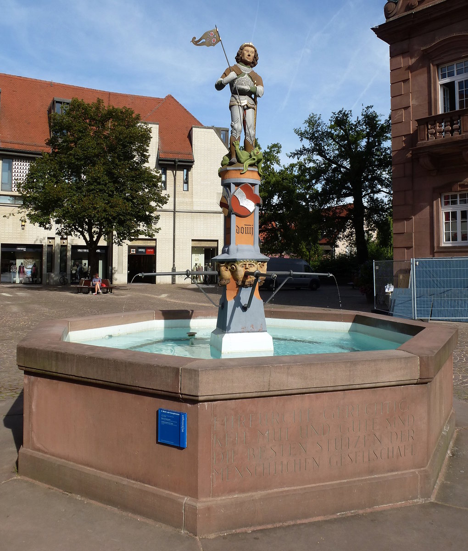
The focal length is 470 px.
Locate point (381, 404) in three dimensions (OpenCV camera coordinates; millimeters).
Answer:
(1179, 1035, 3771)

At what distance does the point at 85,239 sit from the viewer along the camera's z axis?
28.0m

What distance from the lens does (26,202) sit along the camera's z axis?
27.7 metres

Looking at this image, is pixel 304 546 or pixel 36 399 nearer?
pixel 304 546

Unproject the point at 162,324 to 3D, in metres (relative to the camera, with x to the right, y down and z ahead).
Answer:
(-1.29, 0.89, 8.48)

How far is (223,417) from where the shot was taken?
3.40m

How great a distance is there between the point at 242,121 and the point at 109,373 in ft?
15.9

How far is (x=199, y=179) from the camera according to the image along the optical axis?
41.8 m

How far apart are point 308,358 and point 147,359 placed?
4.10ft

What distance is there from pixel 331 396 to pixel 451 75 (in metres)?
18.3

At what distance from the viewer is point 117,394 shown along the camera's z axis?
12.2ft

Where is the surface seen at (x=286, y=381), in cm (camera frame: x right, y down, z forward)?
(39, 78, 348)

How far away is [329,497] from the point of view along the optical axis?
3.57m

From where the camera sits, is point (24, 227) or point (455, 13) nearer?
point (455, 13)

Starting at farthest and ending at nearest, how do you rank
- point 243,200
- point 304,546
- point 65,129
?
point 65,129 → point 243,200 → point 304,546

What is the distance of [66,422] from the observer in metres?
4.00

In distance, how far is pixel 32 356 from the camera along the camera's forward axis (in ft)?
13.6

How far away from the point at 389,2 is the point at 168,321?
17734 millimetres

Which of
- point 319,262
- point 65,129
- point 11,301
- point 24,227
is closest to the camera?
point 11,301

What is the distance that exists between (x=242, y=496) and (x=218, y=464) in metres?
0.30

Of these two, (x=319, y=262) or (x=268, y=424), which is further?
(x=319, y=262)

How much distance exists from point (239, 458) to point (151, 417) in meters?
0.72

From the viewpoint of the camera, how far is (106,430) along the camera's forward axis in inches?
148
